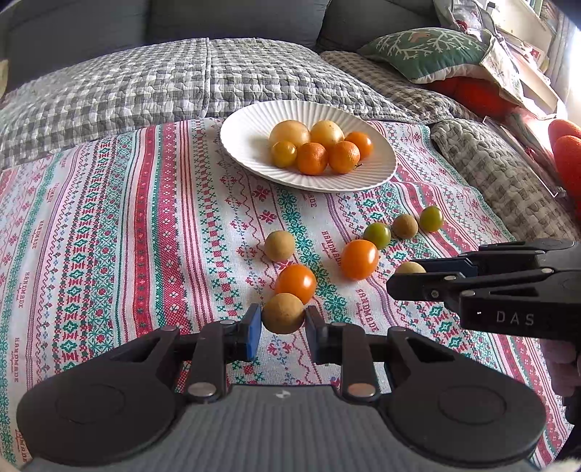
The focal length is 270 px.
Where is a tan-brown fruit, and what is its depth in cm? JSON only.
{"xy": [283, 313], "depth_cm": 14.2}
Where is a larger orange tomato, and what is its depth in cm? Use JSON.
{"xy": [297, 281], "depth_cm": 19.6}
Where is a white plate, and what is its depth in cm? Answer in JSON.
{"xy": [245, 133], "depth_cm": 31.1}
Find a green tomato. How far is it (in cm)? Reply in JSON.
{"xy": [378, 233], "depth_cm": 24.4}
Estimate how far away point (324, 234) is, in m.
0.262
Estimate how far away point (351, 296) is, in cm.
21.5
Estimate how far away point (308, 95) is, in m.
0.397
